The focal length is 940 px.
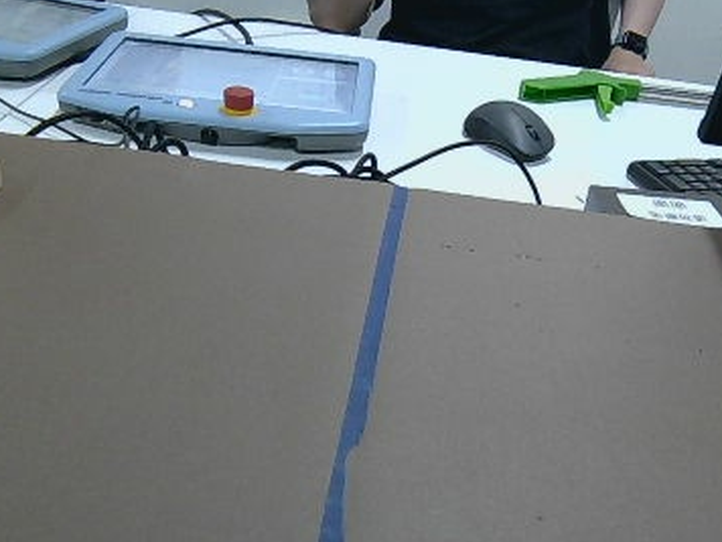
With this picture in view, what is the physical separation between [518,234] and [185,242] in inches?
7.95

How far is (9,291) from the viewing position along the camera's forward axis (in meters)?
0.478

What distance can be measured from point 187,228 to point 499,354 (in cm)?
20.0

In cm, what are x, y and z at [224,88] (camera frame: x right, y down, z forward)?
(-13.7, -18.3, 96.7)

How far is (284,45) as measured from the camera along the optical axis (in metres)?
1.166

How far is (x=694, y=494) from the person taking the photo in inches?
15.26

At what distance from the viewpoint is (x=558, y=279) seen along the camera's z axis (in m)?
0.540

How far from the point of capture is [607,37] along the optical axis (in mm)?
1693

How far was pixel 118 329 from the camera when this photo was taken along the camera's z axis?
457mm

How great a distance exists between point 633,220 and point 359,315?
0.755 feet

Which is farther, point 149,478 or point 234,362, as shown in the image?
point 234,362

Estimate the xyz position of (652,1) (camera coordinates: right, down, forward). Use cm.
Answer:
(53.5, -49.6, 171.3)

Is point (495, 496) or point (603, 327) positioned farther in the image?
point (603, 327)

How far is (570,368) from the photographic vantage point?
1.516 ft

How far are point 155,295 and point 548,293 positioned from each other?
0.214 m

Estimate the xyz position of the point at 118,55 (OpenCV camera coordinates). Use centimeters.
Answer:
(-25.4, -22.6, 102.3)

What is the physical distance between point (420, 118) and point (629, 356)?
23.43 inches

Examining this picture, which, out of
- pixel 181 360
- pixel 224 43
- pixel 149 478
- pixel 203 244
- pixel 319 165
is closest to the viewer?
pixel 149 478

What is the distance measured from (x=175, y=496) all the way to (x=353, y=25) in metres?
1.390

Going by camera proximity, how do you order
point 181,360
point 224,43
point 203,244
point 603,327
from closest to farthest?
point 181,360, point 603,327, point 203,244, point 224,43

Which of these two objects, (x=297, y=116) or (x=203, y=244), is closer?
(x=203, y=244)

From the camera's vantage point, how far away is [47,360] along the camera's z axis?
431 mm

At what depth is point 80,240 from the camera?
1.733ft
